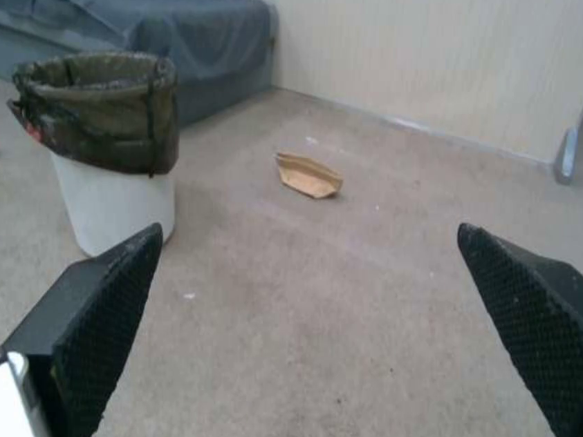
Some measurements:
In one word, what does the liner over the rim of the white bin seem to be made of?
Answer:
Plastic
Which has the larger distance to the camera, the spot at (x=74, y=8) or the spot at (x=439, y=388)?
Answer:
spot at (x=74, y=8)
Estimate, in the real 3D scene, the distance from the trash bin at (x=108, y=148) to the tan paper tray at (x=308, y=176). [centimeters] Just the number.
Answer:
53.3
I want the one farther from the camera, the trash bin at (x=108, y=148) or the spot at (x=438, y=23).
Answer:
spot at (x=438, y=23)
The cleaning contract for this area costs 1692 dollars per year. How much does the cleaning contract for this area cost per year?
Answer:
It costs 1692 dollars per year.
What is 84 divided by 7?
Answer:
12
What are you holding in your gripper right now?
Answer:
Nothing
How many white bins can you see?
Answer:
There is one white bin.
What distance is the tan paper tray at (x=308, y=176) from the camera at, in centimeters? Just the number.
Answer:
94.0
